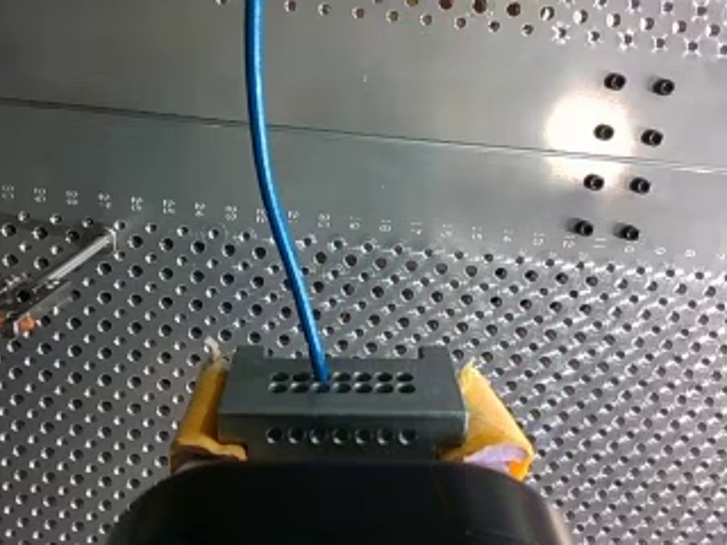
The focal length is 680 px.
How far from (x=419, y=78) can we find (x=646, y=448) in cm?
30.7

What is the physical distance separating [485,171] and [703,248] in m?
0.154

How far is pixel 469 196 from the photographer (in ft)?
1.445

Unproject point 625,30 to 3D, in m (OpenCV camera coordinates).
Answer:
(0.155, -0.143, 0.418)

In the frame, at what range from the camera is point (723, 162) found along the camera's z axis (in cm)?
44.3

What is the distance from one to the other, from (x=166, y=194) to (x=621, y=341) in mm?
318

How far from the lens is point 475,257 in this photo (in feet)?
1.484

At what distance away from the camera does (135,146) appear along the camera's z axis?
1.379ft

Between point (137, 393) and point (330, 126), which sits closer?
point (330, 126)

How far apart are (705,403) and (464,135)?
25.8 centimetres

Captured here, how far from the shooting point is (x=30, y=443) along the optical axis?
1.549 feet

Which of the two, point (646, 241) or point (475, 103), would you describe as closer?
point (475, 103)

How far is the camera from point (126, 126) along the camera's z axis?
41.7 cm

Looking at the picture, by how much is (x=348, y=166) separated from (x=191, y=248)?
11.5cm

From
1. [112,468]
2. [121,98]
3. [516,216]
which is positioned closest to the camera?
[121,98]

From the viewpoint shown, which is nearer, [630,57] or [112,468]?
[630,57]

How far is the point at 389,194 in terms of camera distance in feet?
1.435

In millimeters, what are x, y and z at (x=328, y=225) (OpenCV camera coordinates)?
(-23, -30, 441)

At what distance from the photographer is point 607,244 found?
0.454 metres

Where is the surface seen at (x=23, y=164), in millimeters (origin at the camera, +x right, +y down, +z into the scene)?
(-211, -67, 420)

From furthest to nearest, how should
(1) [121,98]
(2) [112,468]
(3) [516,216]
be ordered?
(2) [112,468] → (3) [516,216] → (1) [121,98]

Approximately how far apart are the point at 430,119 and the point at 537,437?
237mm

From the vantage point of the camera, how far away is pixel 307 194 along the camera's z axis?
0.435 metres
